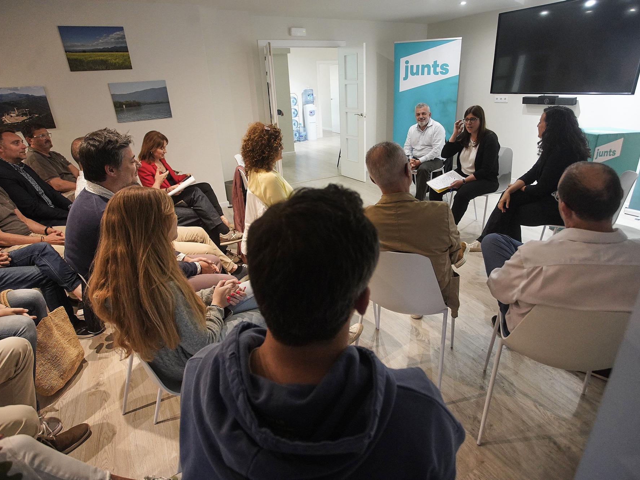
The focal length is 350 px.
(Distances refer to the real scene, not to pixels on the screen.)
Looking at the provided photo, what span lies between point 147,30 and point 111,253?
394 centimetres

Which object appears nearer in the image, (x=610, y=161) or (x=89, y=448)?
(x=89, y=448)

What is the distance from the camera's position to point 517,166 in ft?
17.7

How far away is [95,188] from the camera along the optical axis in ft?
6.21

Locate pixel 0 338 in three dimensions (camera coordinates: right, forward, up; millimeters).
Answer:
(-1558, 1751, -481)

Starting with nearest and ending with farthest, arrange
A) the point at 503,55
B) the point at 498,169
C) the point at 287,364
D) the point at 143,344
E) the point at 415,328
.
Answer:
the point at 287,364 → the point at 143,344 → the point at 415,328 → the point at 498,169 → the point at 503,55

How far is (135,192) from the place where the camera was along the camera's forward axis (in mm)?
1318

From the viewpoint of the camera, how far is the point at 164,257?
1337 mm

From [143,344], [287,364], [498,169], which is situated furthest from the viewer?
[498,169]

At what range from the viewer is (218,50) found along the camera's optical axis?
188 inches

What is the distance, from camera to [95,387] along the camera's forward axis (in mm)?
2109

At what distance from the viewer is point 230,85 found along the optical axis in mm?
5045

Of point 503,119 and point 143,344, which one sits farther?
point 503,119

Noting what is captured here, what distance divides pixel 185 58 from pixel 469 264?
417 centimetres

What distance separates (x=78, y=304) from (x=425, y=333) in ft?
8.95

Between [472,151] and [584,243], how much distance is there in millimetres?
2672

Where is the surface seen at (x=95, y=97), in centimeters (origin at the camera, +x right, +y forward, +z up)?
(-257, 408, 164)

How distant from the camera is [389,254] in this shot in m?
1.58

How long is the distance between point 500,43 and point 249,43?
11.9ft

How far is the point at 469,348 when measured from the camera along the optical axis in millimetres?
2184

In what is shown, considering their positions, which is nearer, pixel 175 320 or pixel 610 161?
pixel 175 320

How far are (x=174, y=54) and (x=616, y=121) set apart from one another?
548 centimetres

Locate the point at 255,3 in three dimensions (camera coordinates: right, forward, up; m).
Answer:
(-0.77, 4.18, 2.83)
